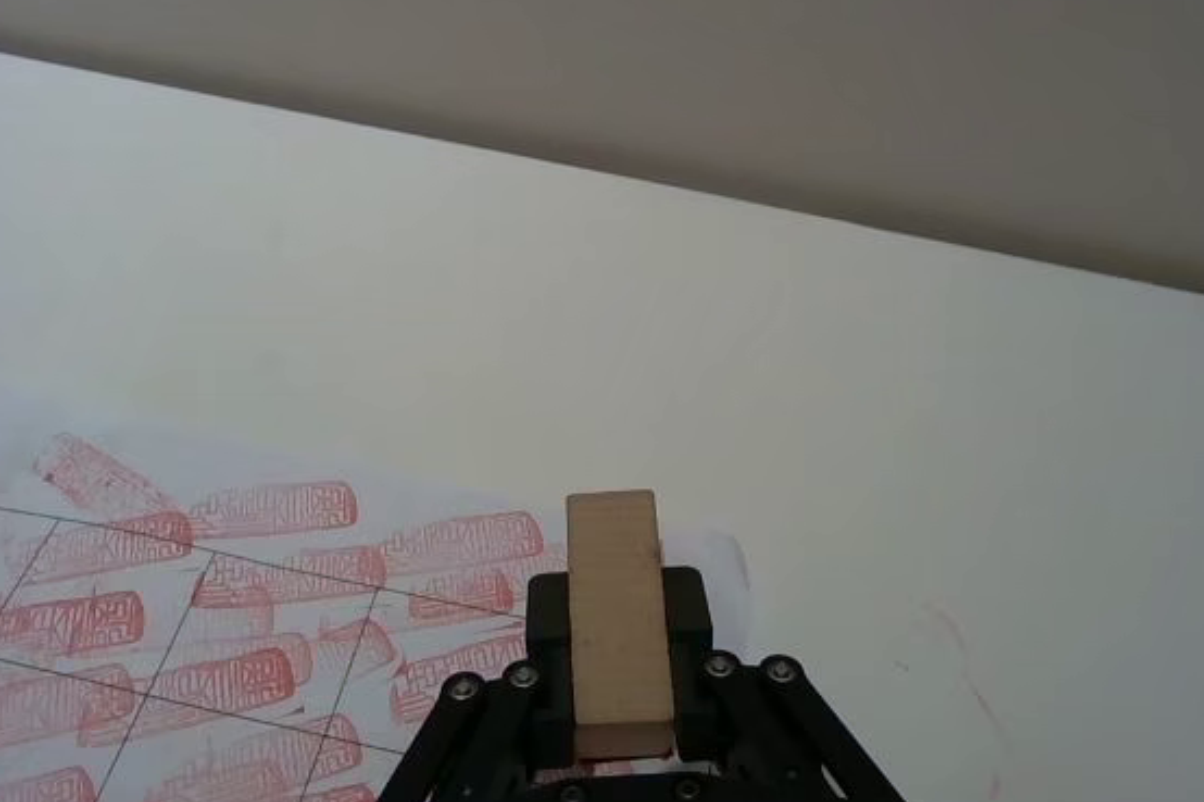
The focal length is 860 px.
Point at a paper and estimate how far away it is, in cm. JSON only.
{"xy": [183, 644], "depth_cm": 16.8}
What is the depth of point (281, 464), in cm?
18.6
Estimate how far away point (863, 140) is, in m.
0.237
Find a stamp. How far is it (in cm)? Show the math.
Pixel: (259, 511)
Endpoints: (190, 516), (356, 503)
Apparent span = sqrt((356 - 190)^2 + (516 - 503)^2) = 167 px
Physical span ≈ 3.6 cm
Depth = focal length * physical span / apparent span = 860 * 3.6 / 167 = 18.5 cm
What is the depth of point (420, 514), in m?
0.181
